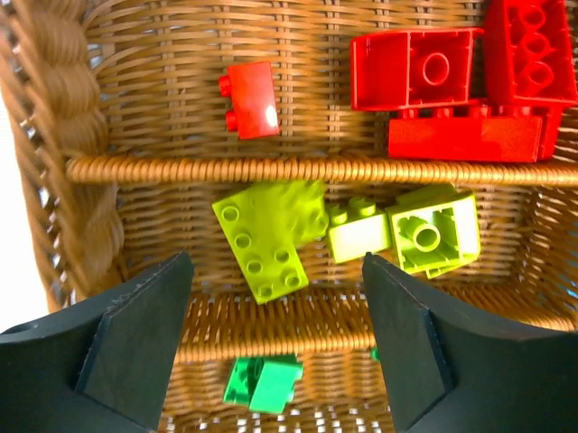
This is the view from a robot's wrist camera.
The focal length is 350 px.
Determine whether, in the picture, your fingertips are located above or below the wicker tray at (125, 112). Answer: below
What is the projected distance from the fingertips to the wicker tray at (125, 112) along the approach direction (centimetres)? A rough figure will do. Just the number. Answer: 8
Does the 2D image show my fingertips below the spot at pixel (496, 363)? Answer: no
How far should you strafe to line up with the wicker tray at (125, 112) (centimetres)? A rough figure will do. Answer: left by 8
